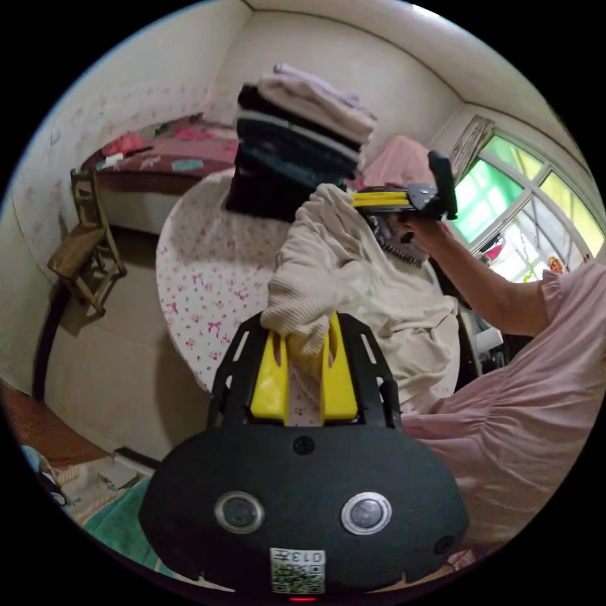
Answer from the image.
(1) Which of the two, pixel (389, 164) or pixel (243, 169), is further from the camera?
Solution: pixel (389, 164)
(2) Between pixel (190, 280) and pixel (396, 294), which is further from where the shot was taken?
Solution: pixel (396, 294)
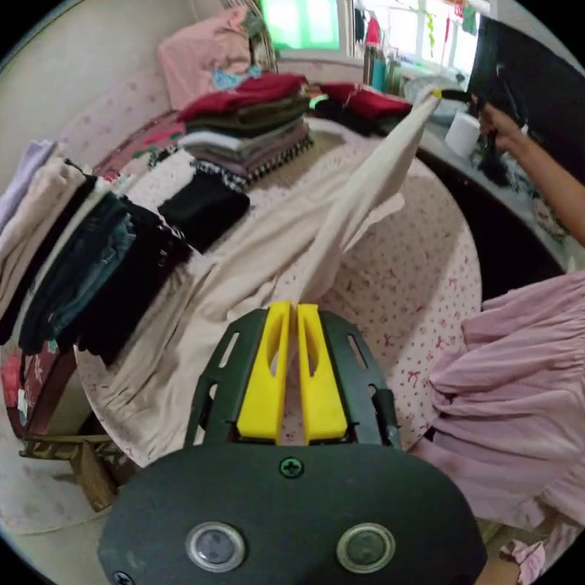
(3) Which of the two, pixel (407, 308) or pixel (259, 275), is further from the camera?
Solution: pixel (259, 275)
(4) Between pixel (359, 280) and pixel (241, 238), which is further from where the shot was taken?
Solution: pixel (241, 238)
